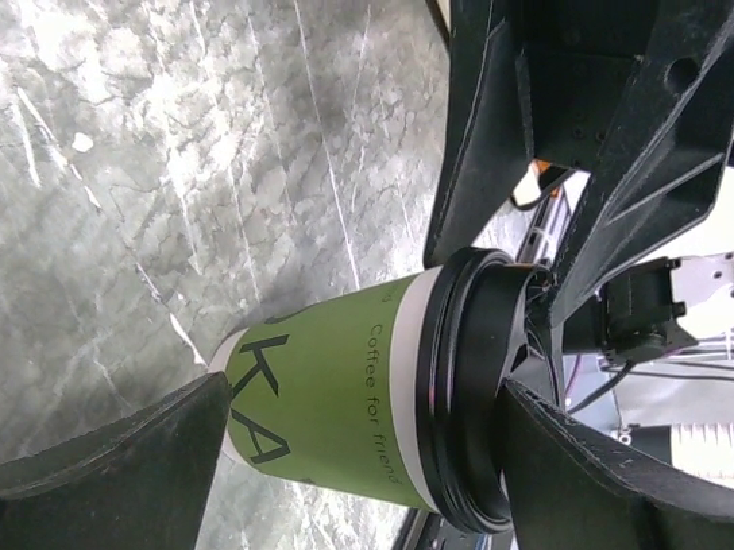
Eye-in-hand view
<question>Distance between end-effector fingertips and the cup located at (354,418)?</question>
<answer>1.1 cm.</answer>
